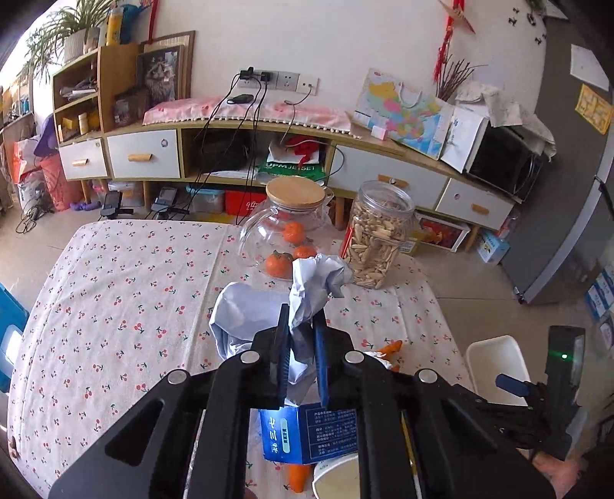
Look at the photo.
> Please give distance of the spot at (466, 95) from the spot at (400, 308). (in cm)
95.4 cm
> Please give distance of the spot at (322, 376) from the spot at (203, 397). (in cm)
4.0 cm
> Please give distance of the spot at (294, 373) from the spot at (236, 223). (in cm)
89.5 cm
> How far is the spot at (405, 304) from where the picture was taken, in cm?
36.1 cm
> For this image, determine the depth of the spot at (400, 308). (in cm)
35.3 cm
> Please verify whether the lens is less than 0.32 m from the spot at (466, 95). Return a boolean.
false
